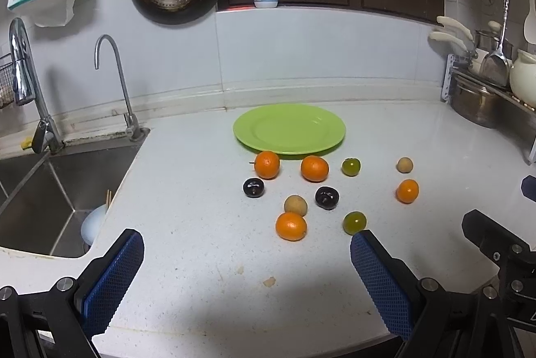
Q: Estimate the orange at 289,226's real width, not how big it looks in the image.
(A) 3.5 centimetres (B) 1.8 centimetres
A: (A)
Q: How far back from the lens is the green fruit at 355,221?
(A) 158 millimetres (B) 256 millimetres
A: (B)
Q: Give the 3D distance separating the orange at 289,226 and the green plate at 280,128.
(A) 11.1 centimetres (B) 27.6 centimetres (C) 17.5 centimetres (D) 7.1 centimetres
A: (B)
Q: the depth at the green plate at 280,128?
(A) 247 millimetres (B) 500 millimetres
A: (B)
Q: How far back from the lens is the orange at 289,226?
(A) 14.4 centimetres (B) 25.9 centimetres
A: (B)
